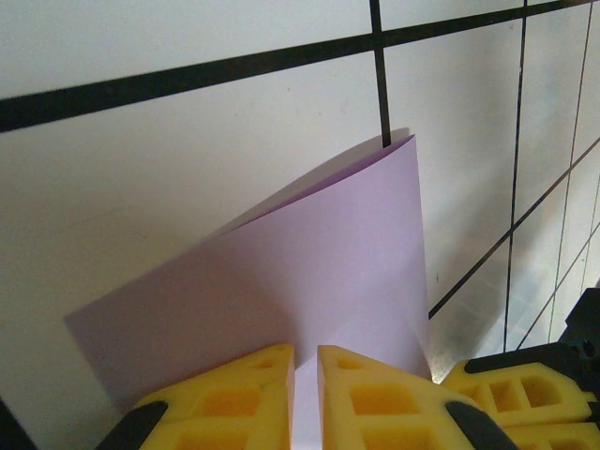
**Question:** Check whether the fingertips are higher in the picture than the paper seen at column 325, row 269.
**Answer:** nope

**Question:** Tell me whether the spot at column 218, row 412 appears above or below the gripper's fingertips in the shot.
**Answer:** below

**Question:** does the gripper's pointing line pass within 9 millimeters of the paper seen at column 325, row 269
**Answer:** nope

